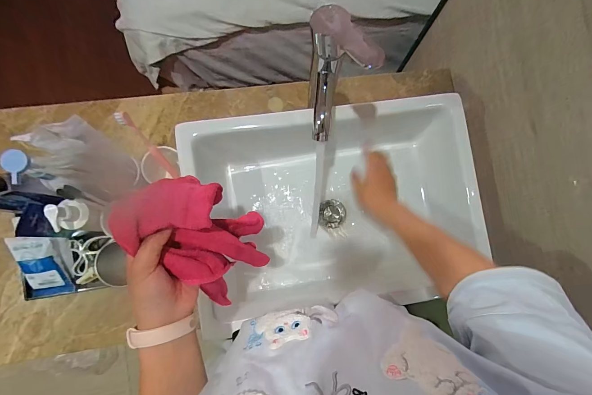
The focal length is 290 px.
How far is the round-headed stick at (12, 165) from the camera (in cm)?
38.5
